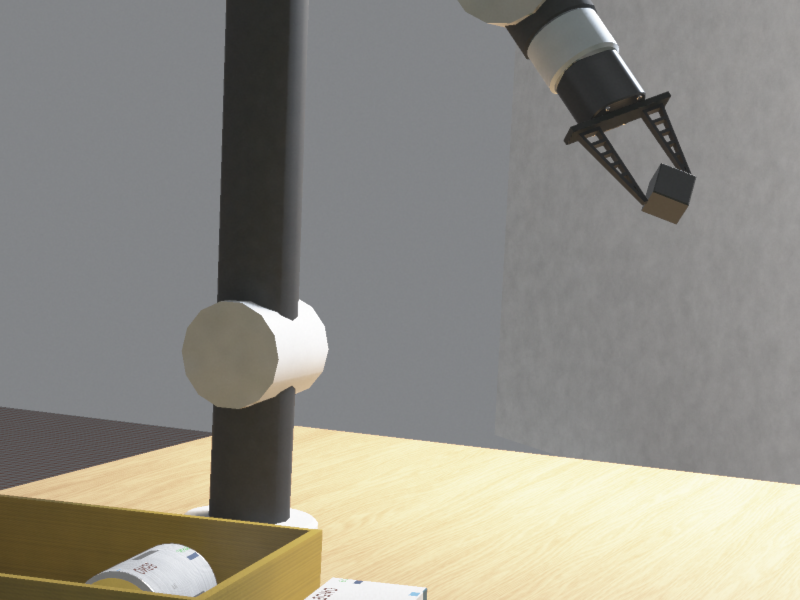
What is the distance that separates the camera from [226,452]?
170.4 cm

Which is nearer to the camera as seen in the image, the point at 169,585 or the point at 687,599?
the point at 169,585

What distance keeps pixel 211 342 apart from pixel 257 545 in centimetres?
23.9

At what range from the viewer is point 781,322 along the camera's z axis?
520.2cm

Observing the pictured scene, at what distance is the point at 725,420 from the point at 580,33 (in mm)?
3967

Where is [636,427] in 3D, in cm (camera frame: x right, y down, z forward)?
(75.0, 40.4, 584.4)

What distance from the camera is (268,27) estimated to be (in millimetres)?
1667

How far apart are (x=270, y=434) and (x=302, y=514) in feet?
0.35

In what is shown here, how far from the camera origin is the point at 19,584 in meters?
1.30

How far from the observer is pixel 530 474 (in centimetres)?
224.1

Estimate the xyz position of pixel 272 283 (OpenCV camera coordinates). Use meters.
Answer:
(-0.117, -0.015, 1.689)

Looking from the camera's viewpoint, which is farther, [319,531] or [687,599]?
[687,599]

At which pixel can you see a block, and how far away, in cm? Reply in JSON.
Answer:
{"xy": [669, 193], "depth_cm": 154.9}

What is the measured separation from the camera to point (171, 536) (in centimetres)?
154.1

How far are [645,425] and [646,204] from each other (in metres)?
4.30

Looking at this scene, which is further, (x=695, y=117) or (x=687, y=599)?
(x=695, y=117)

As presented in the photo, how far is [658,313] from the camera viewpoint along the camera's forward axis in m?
5.74

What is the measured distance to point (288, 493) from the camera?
1.73 metres
